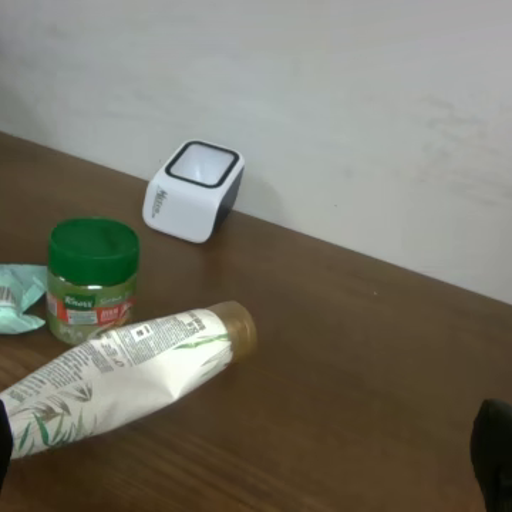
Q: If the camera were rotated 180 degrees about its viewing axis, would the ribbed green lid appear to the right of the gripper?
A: Yes.
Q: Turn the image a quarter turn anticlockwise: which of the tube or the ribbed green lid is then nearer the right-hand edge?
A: The tube.
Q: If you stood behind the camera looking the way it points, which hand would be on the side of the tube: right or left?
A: Left.
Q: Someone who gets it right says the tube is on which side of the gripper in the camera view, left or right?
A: Left.
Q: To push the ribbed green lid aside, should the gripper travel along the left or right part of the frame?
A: Left.
